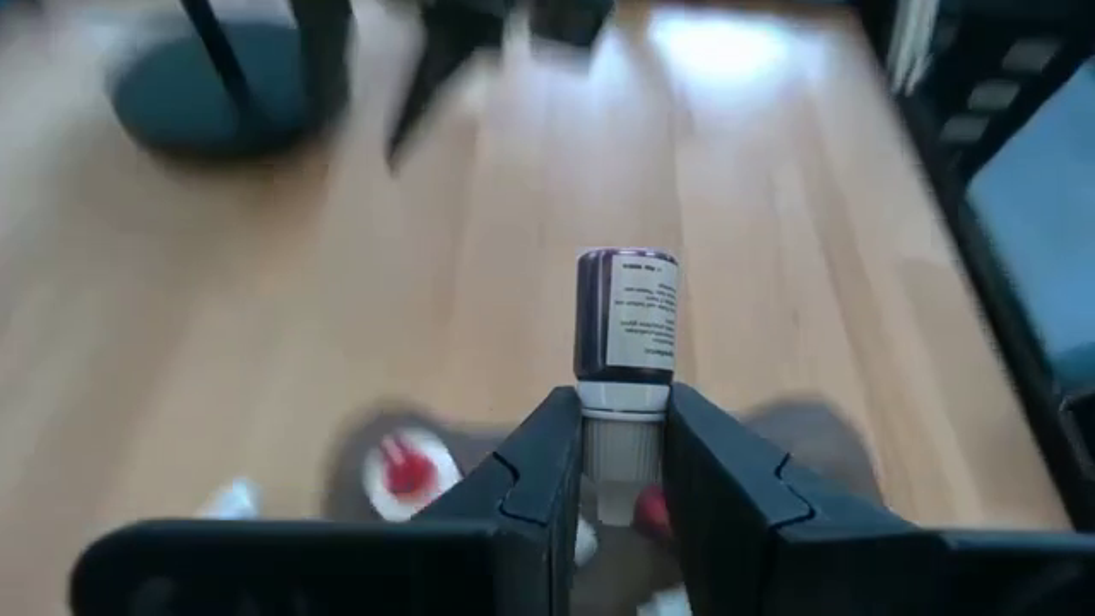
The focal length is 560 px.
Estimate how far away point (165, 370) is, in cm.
30.0
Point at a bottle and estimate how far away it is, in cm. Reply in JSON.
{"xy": [625, 319], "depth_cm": 9.6}
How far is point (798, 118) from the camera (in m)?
0.456
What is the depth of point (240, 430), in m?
0.285
